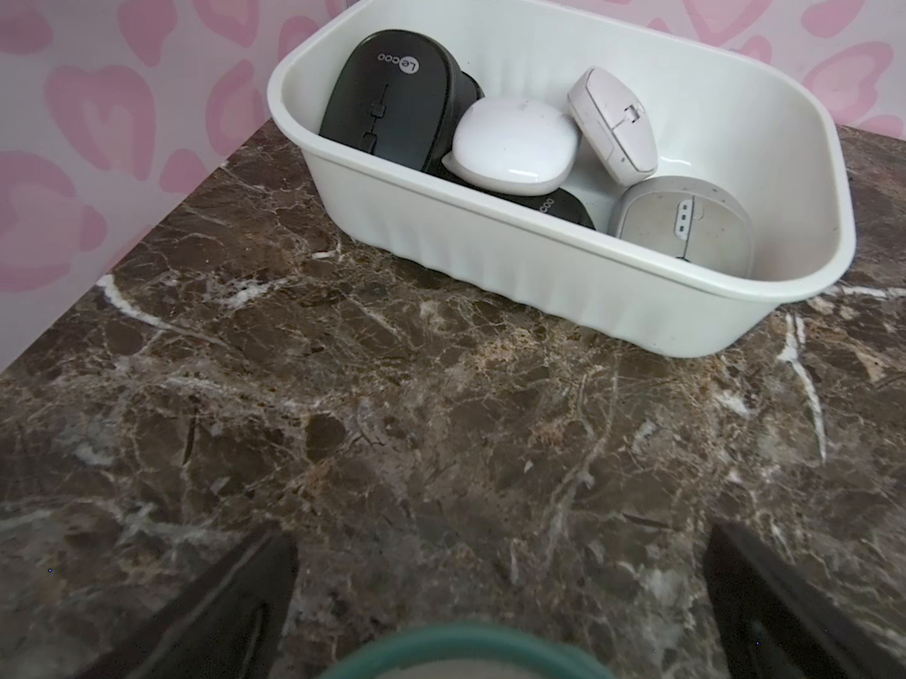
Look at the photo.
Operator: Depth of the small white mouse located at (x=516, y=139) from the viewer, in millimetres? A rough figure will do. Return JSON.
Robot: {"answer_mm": 199}
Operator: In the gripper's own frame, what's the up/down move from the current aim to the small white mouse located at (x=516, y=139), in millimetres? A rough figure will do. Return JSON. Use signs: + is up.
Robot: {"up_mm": 59}
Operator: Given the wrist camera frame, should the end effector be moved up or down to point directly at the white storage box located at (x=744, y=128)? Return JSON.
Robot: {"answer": "up"}
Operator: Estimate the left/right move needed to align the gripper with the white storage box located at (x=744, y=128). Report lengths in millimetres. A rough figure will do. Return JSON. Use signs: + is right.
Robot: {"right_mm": 139}
